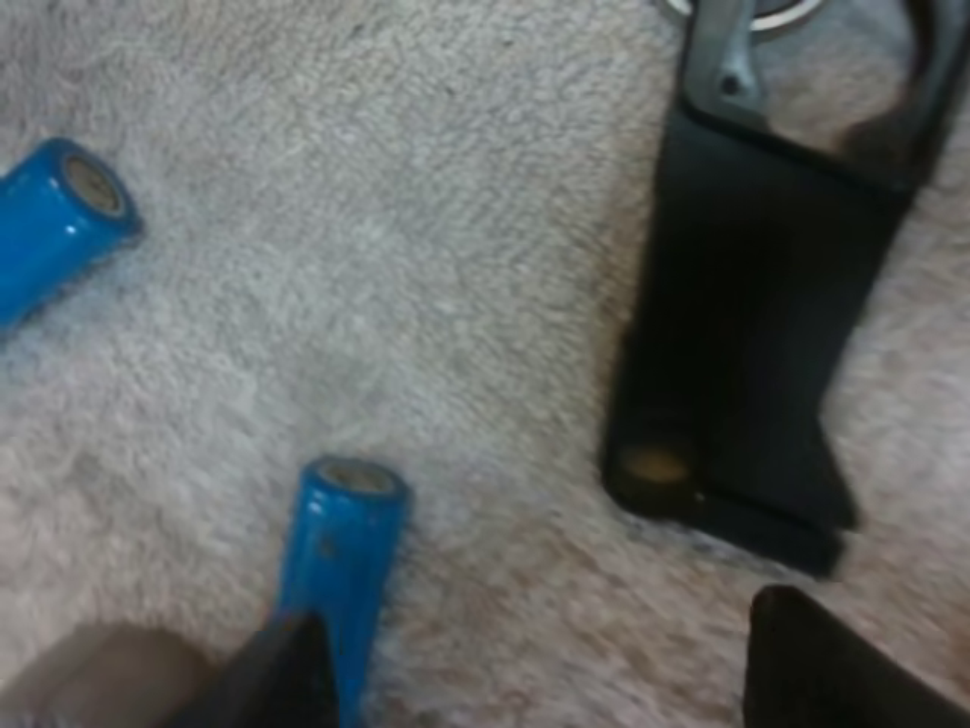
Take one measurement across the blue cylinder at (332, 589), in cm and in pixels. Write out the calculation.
Real span ≈ 1.7 cm
Edges: (283, 577), (381, 601)
Span in the image = √((381 - 283)² + (601 - 577)²) = 101 px
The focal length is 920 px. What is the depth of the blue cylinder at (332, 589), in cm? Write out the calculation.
Distance from the camera = focal length · real span / span in the image = 920 · 1.7 / 101 = 15.5 cm
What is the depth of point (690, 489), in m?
0.14
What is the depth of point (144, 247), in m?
0.16
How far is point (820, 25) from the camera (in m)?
0.13
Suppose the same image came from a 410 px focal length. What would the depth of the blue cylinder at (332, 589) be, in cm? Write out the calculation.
Distance from the camera = focal length · real span / span in the image = 410 · 1.7 / 101 = 6.9 cm
